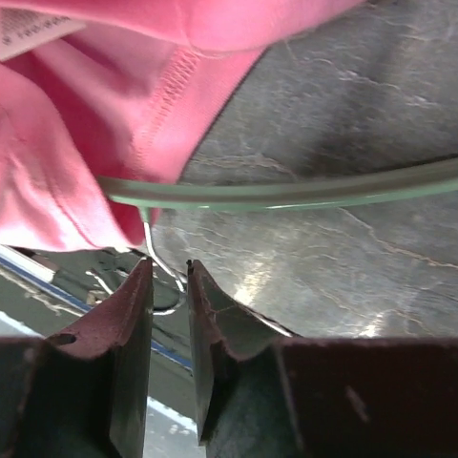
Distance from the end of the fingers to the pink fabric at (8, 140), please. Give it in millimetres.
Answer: The gap from the gripper tips to the pink fabric at (8, 140) is around 77 millimetres.
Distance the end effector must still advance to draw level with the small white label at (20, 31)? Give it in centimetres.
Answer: In the gripper's forward direction, the gap from the tips to the small white label at (20, 31) measures 4.0 centimetres.
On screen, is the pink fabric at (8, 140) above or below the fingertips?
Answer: The pink fabric at (8, 140) appears above the fingertips in the camera image.
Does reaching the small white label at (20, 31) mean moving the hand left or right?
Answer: To grasp the small white label at (20, 31), the jaws have to slide left.
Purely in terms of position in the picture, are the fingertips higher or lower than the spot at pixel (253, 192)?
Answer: In the picture, the fingertips appear lower than the spot at pixel (253, 192).
